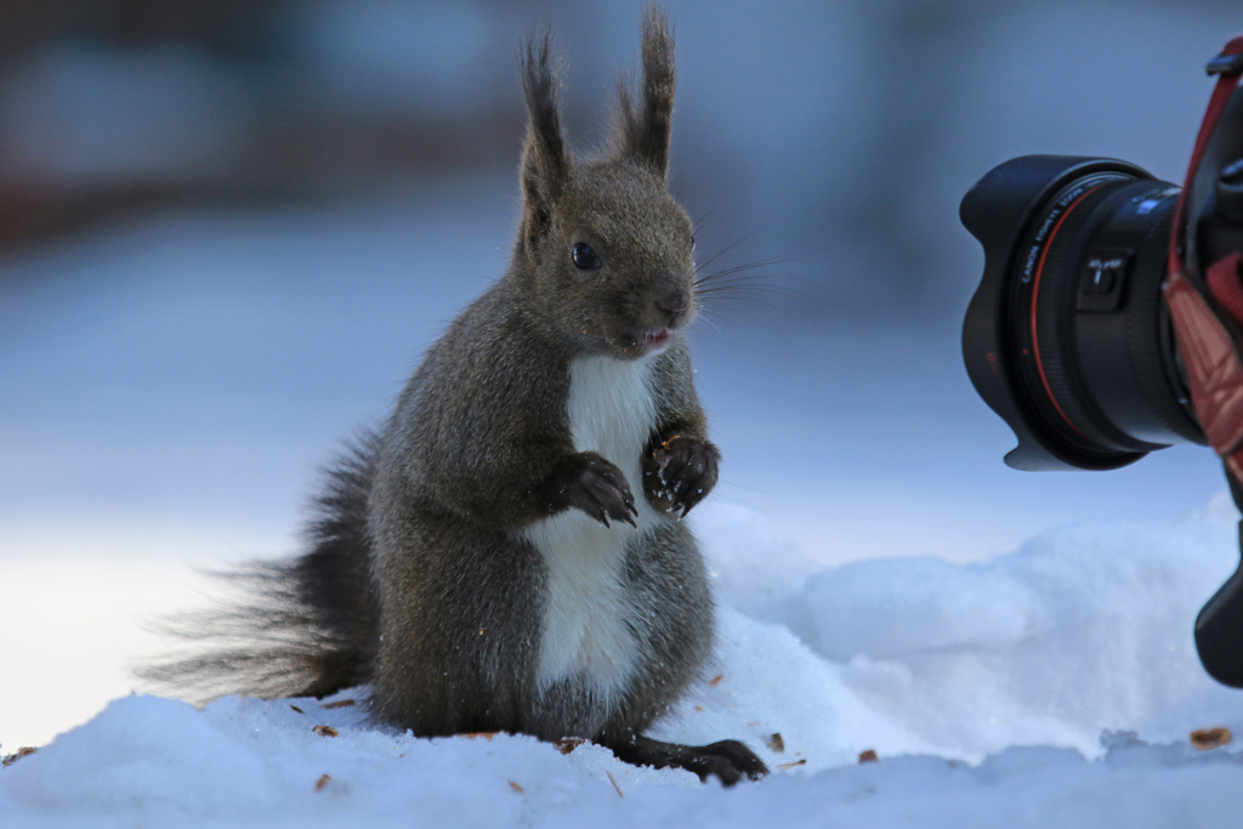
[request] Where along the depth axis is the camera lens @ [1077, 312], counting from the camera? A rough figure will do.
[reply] around 0.53 metres
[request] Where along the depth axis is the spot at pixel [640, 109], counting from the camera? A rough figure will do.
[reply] around 0.63 metres
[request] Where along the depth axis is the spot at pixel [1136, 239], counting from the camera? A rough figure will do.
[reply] around 0.52 metres
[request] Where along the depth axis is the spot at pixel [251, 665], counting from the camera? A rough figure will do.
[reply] around 0.71 metres
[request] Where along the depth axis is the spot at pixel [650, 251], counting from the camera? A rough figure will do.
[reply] around 0.58 metres
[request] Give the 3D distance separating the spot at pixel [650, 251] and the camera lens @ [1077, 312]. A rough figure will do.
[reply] around 0.14 metres
